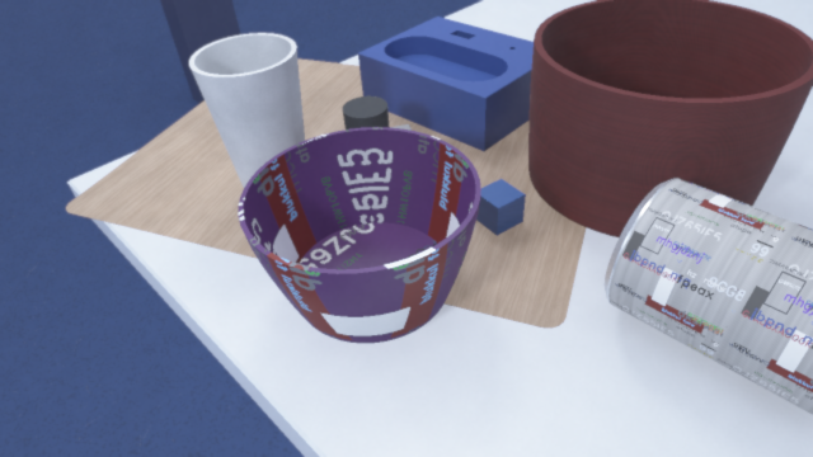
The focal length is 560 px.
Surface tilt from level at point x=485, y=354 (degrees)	0°
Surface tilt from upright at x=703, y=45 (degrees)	1°
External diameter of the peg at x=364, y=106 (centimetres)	3 cm
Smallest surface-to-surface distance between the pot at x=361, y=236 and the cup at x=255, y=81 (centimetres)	4 cm
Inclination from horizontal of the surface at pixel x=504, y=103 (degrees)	90°
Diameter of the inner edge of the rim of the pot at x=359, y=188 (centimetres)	12 cm
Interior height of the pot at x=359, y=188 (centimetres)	6 cm
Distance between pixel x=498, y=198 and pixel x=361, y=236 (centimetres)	9 cm
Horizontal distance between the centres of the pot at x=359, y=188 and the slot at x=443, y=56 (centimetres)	22 cm
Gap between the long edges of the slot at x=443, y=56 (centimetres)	5 cm
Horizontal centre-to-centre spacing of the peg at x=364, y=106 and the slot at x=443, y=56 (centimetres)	11 cm
